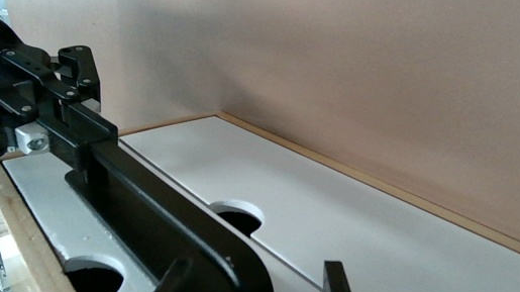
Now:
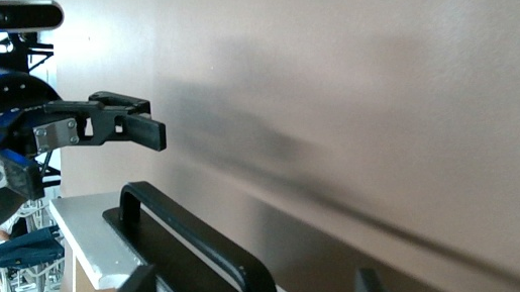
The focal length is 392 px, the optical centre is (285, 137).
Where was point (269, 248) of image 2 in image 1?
[260, 33]
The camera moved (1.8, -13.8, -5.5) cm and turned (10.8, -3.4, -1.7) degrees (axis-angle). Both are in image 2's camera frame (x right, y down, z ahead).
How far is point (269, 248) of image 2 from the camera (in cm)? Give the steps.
Match in image 1: (260, 33)
Lens distortion: small
Corrected for the turn = (260, 33) rotated by (-10.8, 3.4, 1.7) degrees = (286, 109)
Parallax in y = 109 - 248 = -139 px
Pixels from centre = 109 - 137 = -28 px
Depth = (focal length × move down - pixels from centre × move ahead) / parallax = (392 × (-13.8) - (-28) × (-5.5)) / (-139) = (-5409.6 - 154) / (-139) = -5563.6 / (-139) = 40.0 cm
